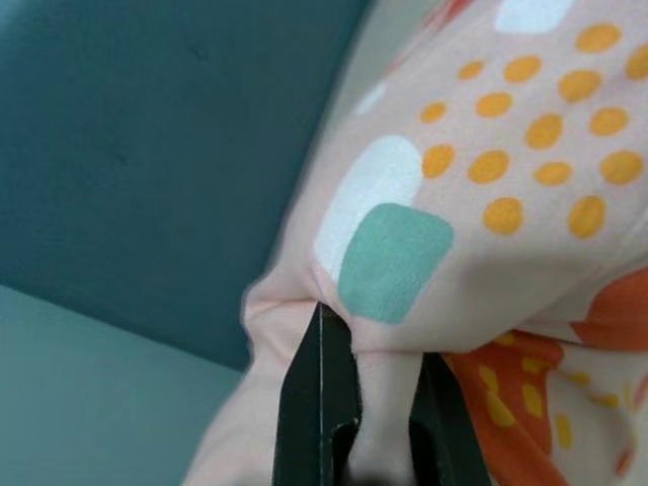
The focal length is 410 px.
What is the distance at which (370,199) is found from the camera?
0.078 m

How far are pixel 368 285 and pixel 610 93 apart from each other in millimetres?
53

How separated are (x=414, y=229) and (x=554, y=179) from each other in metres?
0.024

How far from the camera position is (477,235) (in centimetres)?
6.6

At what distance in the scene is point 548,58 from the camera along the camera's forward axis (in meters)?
0.077

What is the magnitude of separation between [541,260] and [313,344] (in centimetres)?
4.2

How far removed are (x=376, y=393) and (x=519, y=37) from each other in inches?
2.94

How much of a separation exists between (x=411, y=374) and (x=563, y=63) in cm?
6.3

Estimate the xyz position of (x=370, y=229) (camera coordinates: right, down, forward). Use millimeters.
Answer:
(8, -2, 74)

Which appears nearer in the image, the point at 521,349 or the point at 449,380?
the point at 449,380

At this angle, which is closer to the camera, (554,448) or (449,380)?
(449,380)

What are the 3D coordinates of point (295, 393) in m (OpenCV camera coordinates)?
(-0.005, 0.027, 0.070)

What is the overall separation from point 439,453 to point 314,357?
1.00 inches

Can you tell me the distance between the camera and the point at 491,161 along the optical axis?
7.1 cm

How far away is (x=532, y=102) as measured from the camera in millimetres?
74

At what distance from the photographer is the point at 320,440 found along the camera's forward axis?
0.063 metres

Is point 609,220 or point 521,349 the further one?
point 521,349

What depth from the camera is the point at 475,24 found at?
9.3 cm

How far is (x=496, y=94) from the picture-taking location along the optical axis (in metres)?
0.077

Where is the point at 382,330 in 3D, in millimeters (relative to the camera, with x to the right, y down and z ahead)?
(9, 15, 68)

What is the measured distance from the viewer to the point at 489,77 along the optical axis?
81mm
